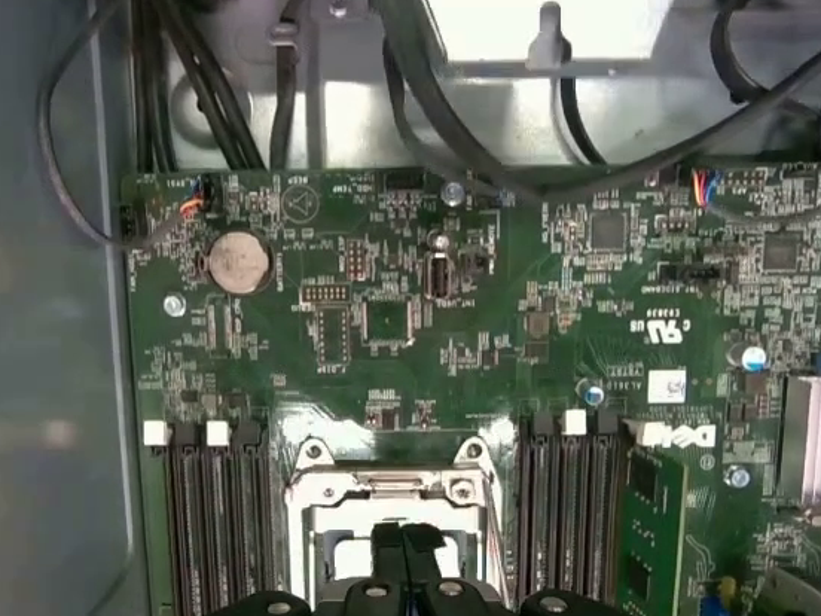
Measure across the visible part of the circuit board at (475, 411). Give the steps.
Actual size ≈ 22.4 cm
Opposite edges: (137, 406), (780, 416)
Apparent size = √((780 - 137)² + (416 - 406)²) = 643 px
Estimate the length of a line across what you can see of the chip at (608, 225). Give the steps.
Actual size ≈ 1.2 cm
Opposite edges: (608, 212), (608, 249)
Apparent size = 249 - 212 = 37 px
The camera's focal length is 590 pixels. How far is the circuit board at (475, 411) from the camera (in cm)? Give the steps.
Distance = focal length × actual size / apparent size = 590 × 22.4 / 643 = 20.6 cm
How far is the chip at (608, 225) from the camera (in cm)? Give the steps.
Distance = focal length × actual size / apparent size = 590 × 1.2 / 37 = 19.1 cm
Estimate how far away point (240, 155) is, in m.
0.204
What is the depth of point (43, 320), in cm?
15.6
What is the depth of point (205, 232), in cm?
19.8
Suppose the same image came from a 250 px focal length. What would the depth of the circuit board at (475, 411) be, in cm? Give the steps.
Distance = focal length × actual size / apparent size = 250 × 22.4 / 643 = 8.7 cm
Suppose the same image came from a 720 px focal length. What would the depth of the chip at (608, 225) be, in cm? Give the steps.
Distance = focal length × actual size / apparent size = 720 × 1.2 / 37 = 23.4 cm
